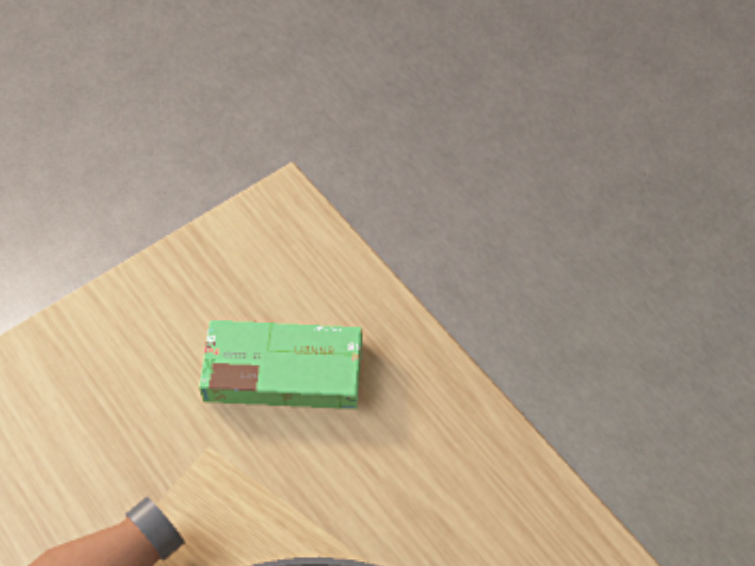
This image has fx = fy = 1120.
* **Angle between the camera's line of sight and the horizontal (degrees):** 59
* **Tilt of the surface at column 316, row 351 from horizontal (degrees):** 0
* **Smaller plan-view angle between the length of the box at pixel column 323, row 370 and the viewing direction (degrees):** 85
